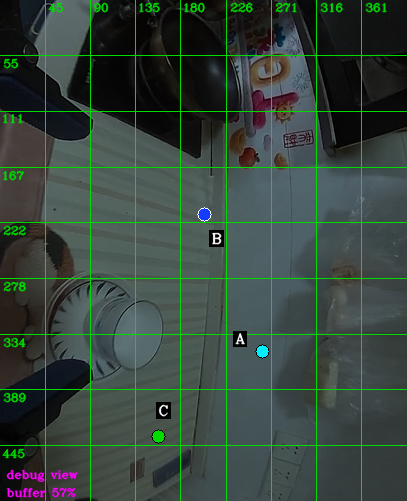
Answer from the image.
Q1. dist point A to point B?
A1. approx. 38.7 centimeters

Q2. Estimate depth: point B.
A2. approx. 75.7 centimeters

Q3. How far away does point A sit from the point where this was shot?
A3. approx. 66.3 centimeters

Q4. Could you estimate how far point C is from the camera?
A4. approx. 61.1 centimeters

